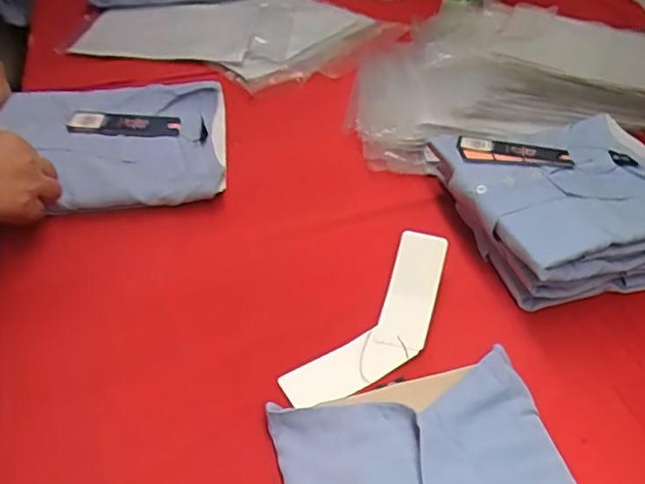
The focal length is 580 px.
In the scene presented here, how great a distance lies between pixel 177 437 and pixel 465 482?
238 mm

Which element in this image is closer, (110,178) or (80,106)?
(110,178)

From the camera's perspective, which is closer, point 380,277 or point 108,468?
point 108,468

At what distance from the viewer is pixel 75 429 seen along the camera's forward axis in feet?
1.625

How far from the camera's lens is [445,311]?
544 mm

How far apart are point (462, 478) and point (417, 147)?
42.9 centimetres

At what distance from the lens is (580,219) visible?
528 mm

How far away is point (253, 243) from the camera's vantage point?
2.094ft

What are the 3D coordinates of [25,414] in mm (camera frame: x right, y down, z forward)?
(-238, 140, 494)

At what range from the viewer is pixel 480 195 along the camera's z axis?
1.783 feet

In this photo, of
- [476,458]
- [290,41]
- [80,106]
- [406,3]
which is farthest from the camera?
[406,3]

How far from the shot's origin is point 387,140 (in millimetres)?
724

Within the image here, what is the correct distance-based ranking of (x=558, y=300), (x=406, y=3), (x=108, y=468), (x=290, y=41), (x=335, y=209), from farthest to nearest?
(x=406, y=3), (x=290, y=41), (x=335, y=209), (x=558, y=300), (x=108, y=468)

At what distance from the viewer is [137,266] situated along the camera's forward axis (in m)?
0.640

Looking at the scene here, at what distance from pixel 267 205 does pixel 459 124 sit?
292 mm

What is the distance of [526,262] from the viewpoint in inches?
19.62

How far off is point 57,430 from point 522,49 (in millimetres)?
756

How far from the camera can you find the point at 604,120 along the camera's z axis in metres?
0.688

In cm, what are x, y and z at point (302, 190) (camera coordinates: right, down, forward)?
(-2.2, -5.9, 67.7)

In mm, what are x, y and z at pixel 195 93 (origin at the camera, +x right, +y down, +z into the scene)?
(-166, -197, 792)

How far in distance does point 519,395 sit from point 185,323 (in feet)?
1.010

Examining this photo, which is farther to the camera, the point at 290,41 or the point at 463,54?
the point at 290,41

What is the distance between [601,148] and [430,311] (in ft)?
0.917
